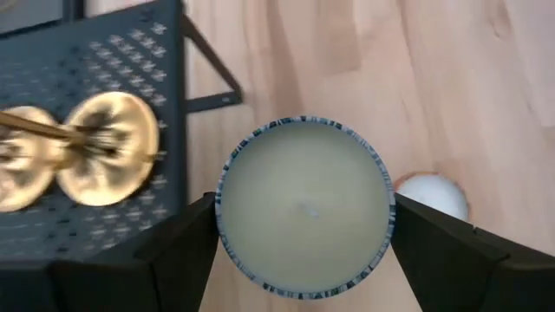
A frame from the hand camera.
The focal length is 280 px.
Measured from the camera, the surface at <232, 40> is 32.4 cm away.
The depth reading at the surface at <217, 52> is 32.5 cm.
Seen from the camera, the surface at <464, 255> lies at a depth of 6.5 cm.
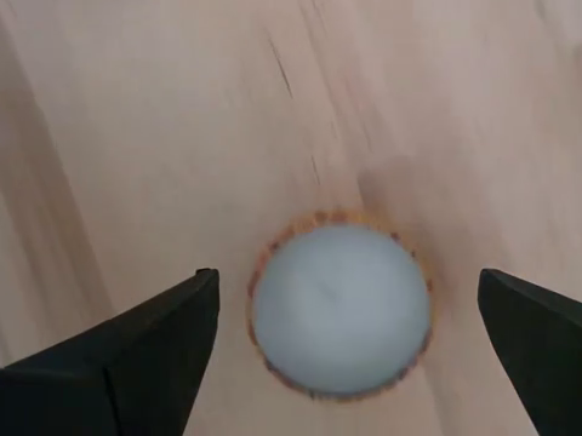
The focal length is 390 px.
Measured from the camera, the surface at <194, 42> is 16.1 cm away.
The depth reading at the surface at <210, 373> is 16.3 cm.
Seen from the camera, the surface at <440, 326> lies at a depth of 15.3 cm.
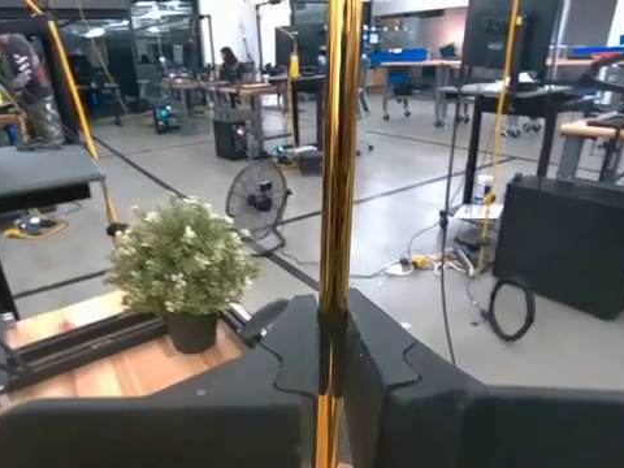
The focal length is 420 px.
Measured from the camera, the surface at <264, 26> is 520.5 cm away.
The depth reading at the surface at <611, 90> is 238.2 cm.
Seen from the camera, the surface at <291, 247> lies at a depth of 289.5 cm.
